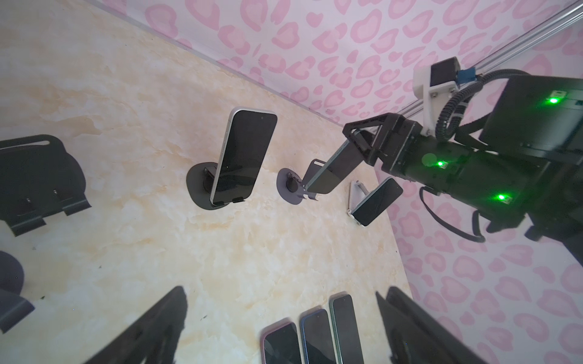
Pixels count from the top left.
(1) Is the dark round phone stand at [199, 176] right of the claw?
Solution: no
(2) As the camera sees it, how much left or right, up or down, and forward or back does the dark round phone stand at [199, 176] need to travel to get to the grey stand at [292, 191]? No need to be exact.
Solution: 167 mm to the right / 30 mm down / 127 mm forward
